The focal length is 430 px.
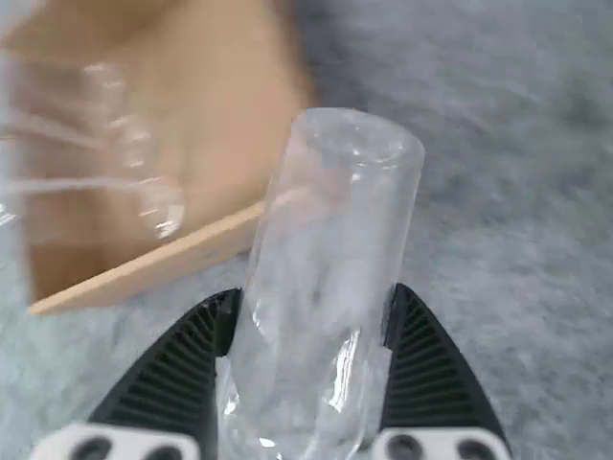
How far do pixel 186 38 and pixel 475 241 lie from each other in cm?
21.9

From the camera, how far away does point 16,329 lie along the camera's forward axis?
0.329 metres

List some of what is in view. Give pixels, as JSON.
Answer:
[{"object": "clear bottle", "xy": [326, 278]}, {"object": "box", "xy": [183, 251]}]

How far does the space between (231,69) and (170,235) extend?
0.363 feet

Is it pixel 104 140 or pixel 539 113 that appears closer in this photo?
pixel 539 113

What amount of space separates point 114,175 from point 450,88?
0.784 ft

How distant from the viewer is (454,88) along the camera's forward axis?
0.196m

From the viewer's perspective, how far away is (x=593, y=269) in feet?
0.578

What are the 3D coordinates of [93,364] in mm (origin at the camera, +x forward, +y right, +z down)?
(280, -143, 86)

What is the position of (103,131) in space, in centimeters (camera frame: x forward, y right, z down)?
(32.3, -15.8, -7.4)

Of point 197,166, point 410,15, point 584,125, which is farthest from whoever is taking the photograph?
point 197,166

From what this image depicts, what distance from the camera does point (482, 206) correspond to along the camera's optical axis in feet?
0.620

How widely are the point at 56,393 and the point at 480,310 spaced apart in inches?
11.20

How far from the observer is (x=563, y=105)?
178 mm

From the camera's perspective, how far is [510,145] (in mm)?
185

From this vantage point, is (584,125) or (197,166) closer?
(584,125)

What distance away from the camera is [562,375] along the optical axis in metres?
0.178

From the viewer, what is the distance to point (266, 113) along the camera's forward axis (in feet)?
0.833
